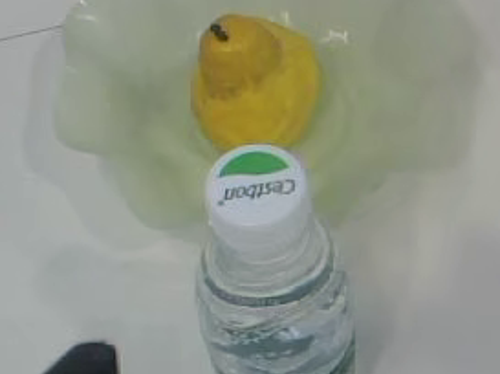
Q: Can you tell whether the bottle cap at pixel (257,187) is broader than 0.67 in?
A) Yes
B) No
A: A) Yes
